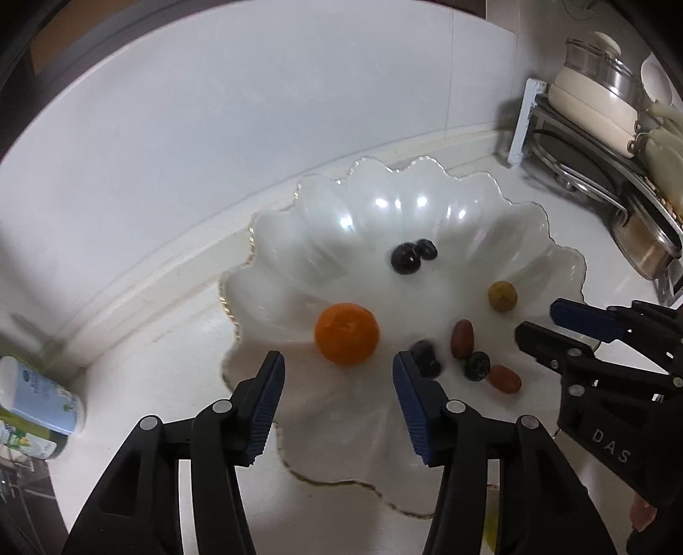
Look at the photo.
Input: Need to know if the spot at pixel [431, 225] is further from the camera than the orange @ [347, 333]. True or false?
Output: true
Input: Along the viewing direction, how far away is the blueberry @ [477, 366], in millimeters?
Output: 161 millimeters
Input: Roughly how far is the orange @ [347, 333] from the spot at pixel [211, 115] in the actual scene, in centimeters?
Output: 19.3 centimeters
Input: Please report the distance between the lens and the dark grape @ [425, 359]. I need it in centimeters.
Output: 16.4 centimeters
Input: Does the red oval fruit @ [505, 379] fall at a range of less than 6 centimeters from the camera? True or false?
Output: false
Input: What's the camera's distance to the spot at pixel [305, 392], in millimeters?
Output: 160 millimeters
